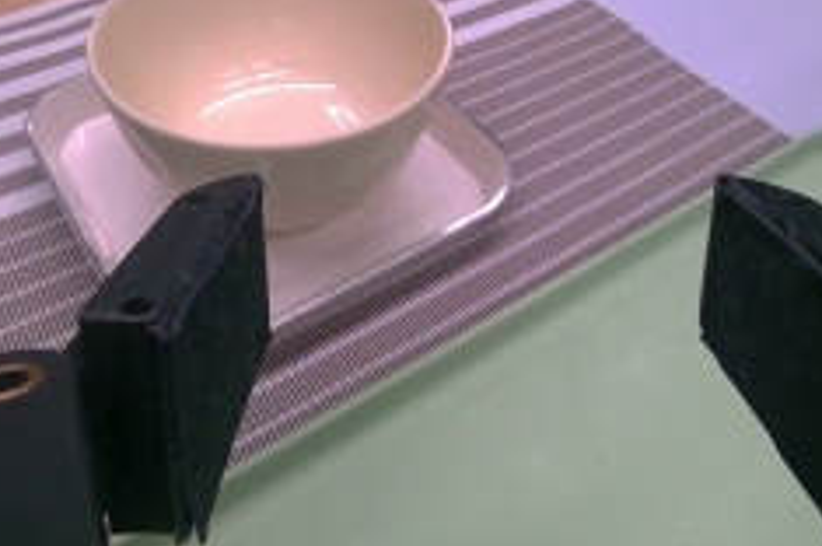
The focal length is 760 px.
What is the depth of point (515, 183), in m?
0.309
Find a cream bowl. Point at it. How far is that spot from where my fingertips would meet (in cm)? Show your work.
Where the fingertips would meet: at (471, 235), depth ~ 11.4 cm
Cream bowl: at (267, 50), depth ~ 30.9 cm
Ahead = object depth - fingertip depth = 30.9 - 11.4 = 19.5 cm
Right of the fingertips ~ -6.6 cm
Down from the fingertips ~ -6.2 cm
Straight-line distance = sqrt(ahead**2 + right**2 + down**2) = sqrt(19.5**2 + (-6.6)**2 + (-6.2)**2) = 21.5 cm
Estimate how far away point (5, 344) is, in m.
0.241
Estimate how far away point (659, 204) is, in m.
0.306
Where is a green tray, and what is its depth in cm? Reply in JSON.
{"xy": [550, 474], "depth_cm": 22.2}
